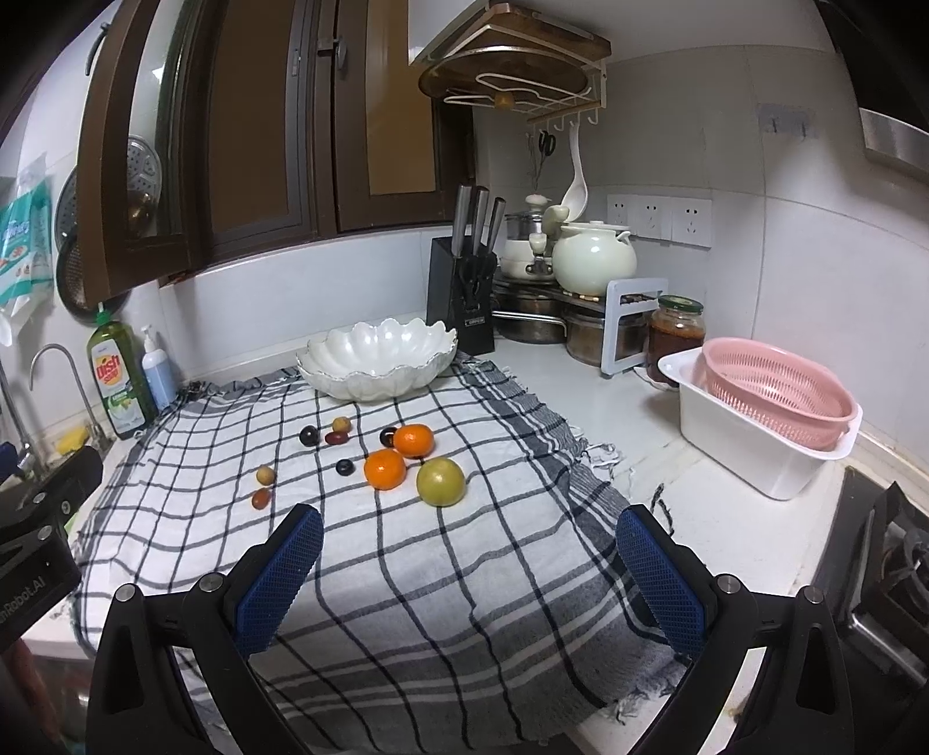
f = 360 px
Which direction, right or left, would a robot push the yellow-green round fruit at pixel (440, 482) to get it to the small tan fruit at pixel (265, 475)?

left

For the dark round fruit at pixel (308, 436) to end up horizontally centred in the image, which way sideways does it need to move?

right

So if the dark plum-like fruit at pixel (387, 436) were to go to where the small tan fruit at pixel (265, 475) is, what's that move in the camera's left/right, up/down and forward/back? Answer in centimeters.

14 to the left, 5 down, 6 back

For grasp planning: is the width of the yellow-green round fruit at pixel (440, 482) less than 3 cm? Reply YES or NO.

NO

